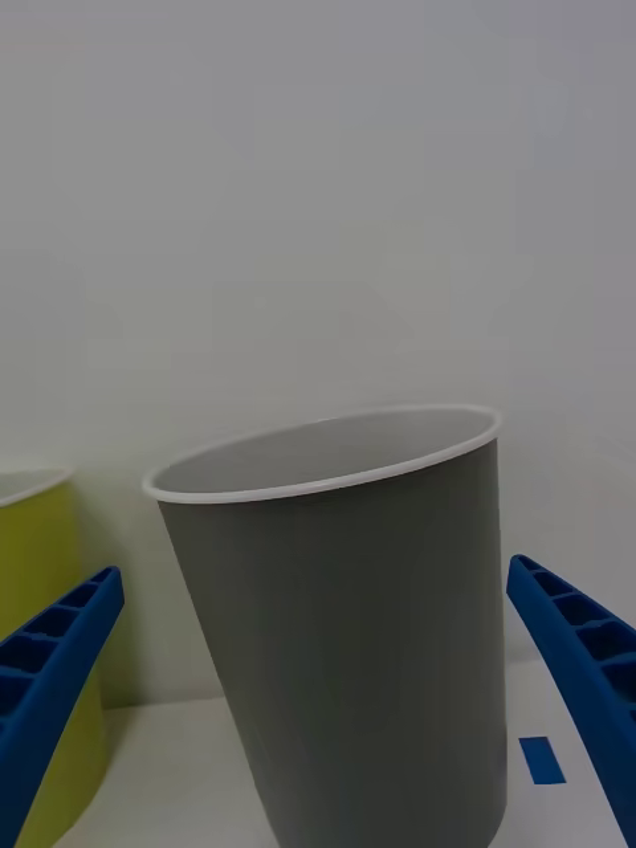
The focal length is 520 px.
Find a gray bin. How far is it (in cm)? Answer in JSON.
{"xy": [345, 610], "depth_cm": 23.4}
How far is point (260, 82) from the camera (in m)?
0.380
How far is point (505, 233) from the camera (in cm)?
38.6
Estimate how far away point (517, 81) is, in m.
0.371
